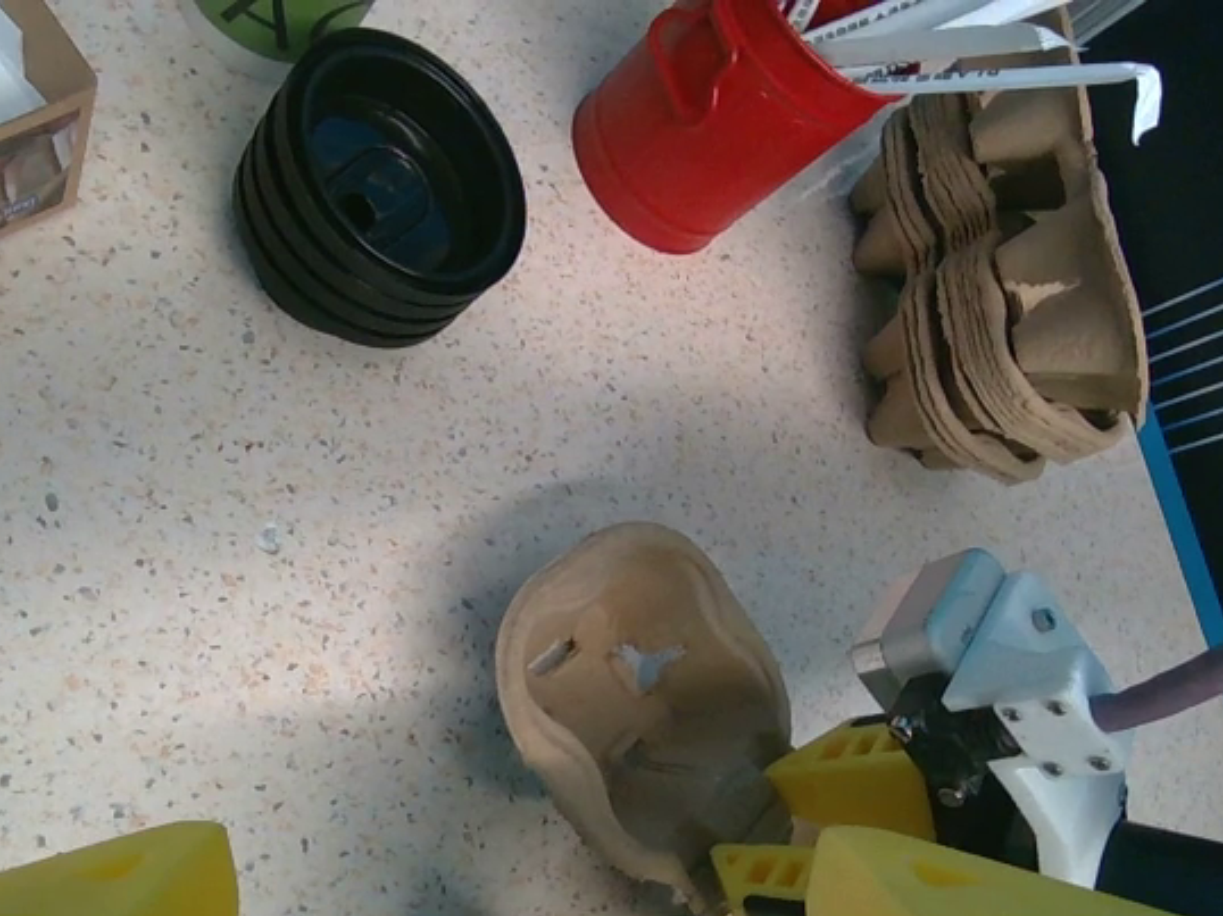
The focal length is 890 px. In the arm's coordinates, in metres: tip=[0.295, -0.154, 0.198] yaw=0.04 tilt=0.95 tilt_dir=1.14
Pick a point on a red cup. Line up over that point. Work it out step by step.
Red cup: pixel (719, 107)
Going straight down, the gripper lands at: (163, 859)
Gap right in the image ≈ 0.154 m
Gap up in the image ≈ 0.277 m
Image right, in the arm's axes = (cos(yaw), sin(yaw)) = (cos(0.04), sin(0.04)) = (0.999, 0.040)
Image up, in the arm's axes = (-sin(yaw), cos(yaw)) = (-0.040, 0.999)
Move = gap right × image right + gap up × image up = 0.154 × (0.999, 0.040) + 0.277 × (-0.040, 0.999) = (0.143, 0.283) m
Target = tip + move = (0.295, -0.154) + (0.143, 0.283) = (0.438, 0.129) m
Length of the move = √(0.143² + 0.283²) = 0.317 m
Lined up already (within 0.02 m)? 0.317 ≥ 0.02, so no
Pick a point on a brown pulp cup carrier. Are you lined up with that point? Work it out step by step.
Brown pulp cup carrier: pixel (642, 694)
Going straight down, the gripper lands at: (163, 859)
Gap right in the image ≈ 0.164 m
Gap up in the image ≈ 0.061 m
Image right, in the arm's axes = (cos(yaw), sin(yaw)) = (cos(0.04), sin(0.04)) = (0.999, 0.040)
Image up, in the arm's axes = (-sin(yaw), cos(yaw)) = (-0.040, 0.999)
Move = gap right × image right + gap up × image up = 0.164 × (0.999, 0.040) + 0.061 × (-0.040, 0.999) = (0.161, 0.067) m
Target = tip + move = (0.295, -0.154) + (0.161, 0.067) = (0.456, -0.087) m
Length of the move = √(0.161² + 0.067²) = 0.174 m
Lined up (within 0.02 m)? 0.174 ≥ 0.02, so no
